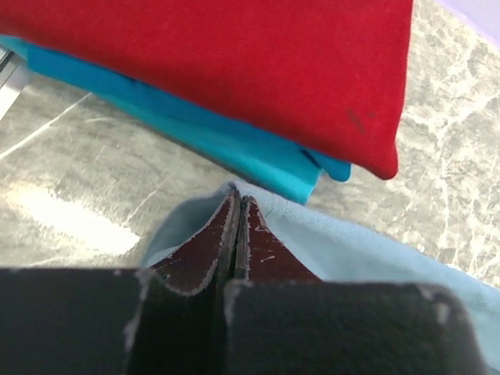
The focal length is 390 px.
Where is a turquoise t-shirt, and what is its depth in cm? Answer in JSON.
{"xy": [189, 120], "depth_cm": 25.2}
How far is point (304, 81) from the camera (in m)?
0.224
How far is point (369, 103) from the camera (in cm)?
24.0
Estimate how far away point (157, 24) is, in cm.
20.4
